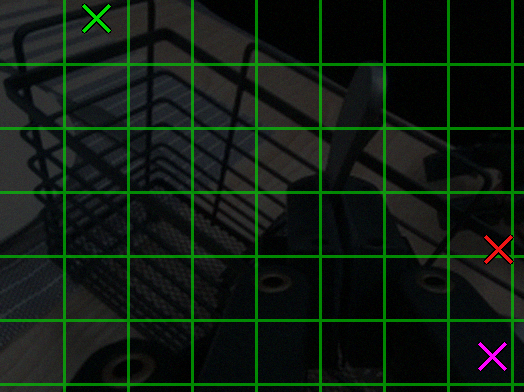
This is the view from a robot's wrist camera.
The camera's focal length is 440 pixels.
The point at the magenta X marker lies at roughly 5.5 cm from the camera.
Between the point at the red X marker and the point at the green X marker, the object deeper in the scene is the point at the green X marker.
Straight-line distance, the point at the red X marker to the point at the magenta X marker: 33.3 cm.
